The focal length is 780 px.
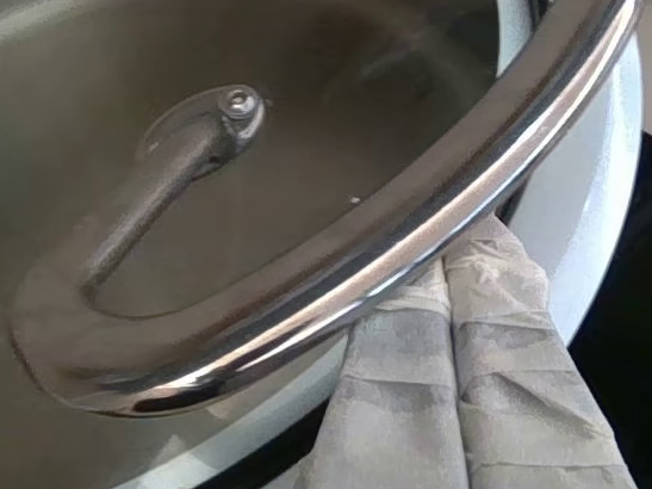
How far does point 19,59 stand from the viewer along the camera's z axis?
1.110 ft

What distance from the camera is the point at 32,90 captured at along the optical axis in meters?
0.336

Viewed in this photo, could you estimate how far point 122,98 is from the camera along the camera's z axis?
33.4 centimetres

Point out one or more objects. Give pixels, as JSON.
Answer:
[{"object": "handle", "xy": [374, 249]}]

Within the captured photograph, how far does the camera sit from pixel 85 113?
0.334 metres

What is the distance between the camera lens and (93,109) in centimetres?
33.4

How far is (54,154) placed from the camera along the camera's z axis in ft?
1.078

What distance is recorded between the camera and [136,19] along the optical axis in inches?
13.30

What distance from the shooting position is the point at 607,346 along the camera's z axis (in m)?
0.293
